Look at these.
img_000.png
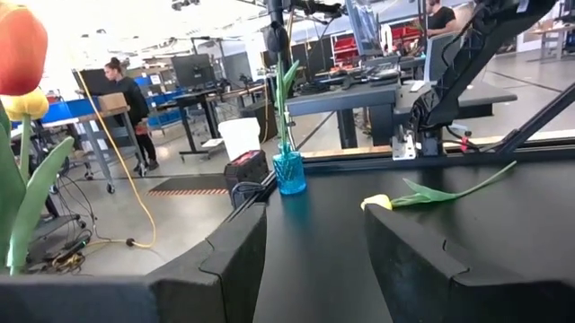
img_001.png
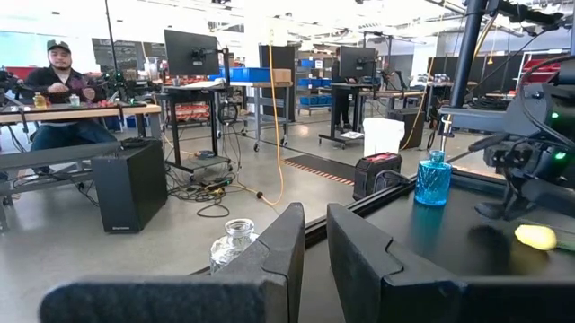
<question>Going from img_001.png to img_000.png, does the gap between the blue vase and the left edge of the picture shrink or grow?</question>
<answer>Shrink</answer>
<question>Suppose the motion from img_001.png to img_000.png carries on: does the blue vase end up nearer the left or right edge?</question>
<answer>Left</answer>
